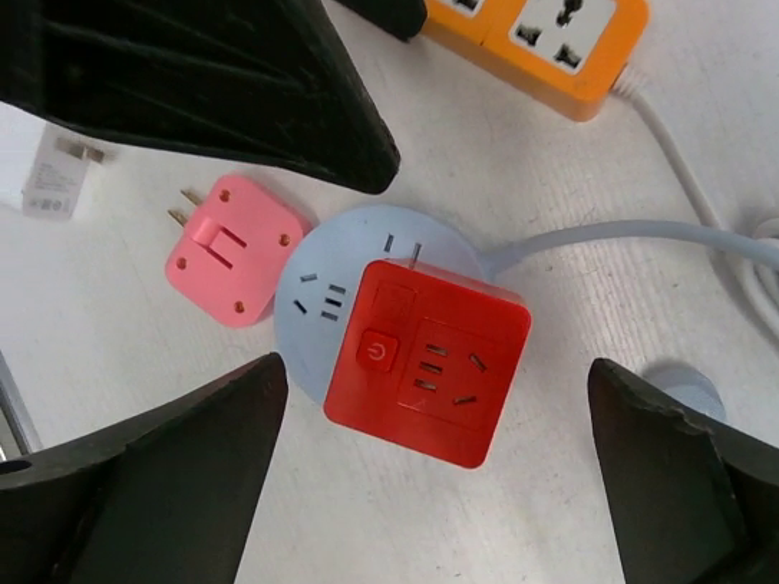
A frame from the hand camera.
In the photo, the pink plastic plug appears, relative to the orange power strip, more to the left.
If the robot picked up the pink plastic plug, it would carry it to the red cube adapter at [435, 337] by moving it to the right in the frame.
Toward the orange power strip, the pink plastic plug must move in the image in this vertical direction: up.
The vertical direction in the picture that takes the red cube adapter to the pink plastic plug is up.
